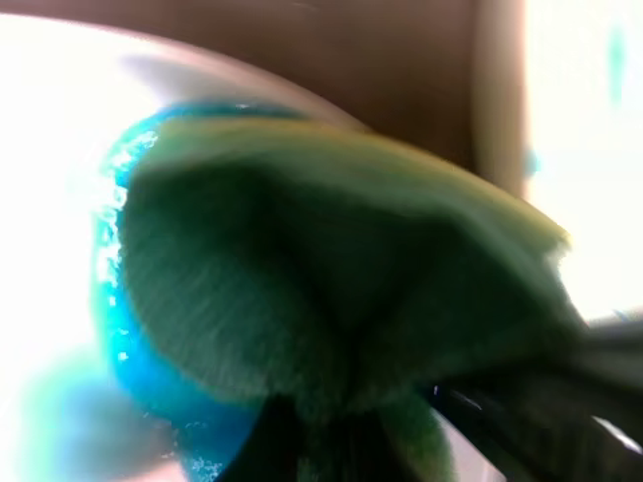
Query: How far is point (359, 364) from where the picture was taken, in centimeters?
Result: About 9.2 centimeters.
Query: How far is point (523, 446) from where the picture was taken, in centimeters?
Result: About 9.4 centimeters.
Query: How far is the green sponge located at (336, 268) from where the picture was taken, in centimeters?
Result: About 9.4 centimeters.
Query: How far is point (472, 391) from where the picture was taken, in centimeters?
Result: About 10.2 centimeters.
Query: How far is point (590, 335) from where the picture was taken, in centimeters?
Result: About 8.3 centimeters.
